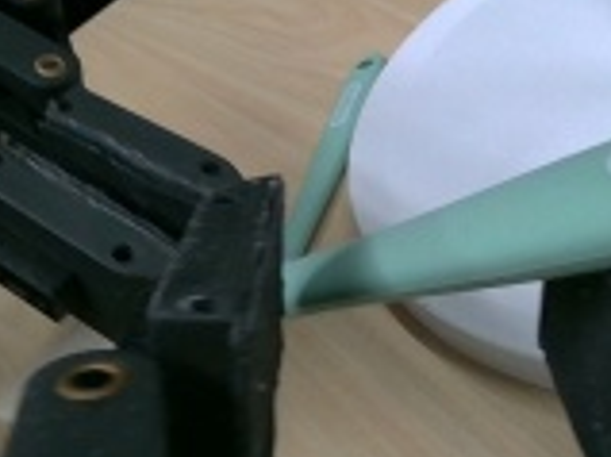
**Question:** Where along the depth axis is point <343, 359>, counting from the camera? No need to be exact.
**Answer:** Approximately 23 centimeters.

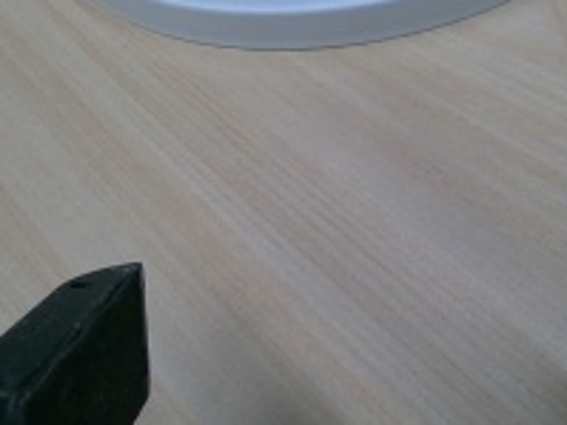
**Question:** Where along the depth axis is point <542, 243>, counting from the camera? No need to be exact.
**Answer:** Approximately 13 centimeters.

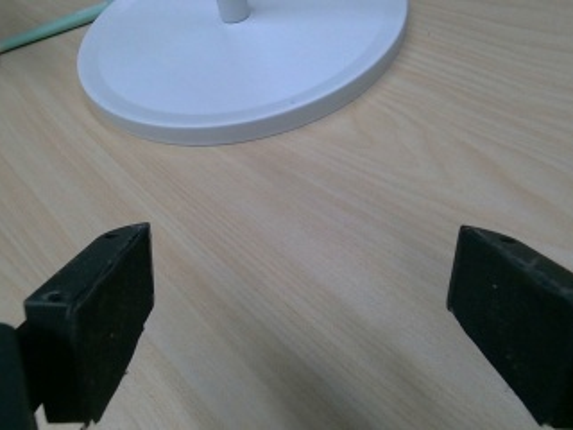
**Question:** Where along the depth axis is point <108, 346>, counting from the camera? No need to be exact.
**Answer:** Approximately 7 centimeters.

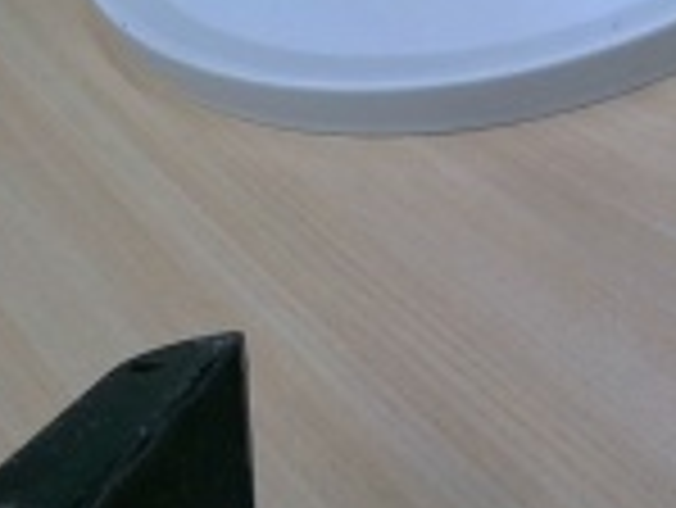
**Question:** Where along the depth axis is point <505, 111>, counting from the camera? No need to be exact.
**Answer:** Approximately 19 centimeters.

